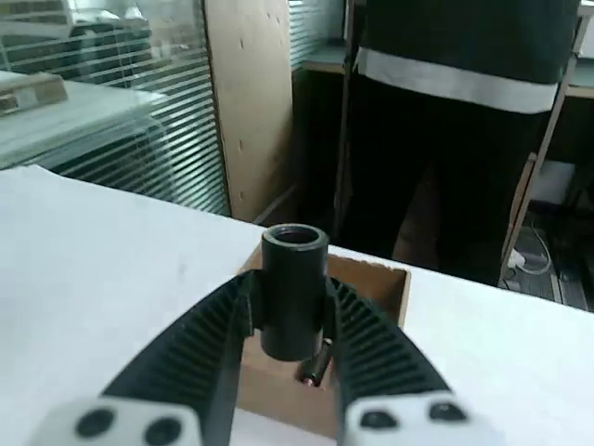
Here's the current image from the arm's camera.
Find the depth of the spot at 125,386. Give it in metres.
About 0.083 m
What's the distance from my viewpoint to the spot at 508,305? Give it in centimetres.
About 44.3 cm
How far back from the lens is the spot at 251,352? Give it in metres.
About 0.377 m
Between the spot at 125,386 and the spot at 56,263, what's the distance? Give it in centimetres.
About 47.3 cm
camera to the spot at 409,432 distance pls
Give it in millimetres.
About 71 mm
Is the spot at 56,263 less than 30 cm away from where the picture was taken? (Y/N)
N
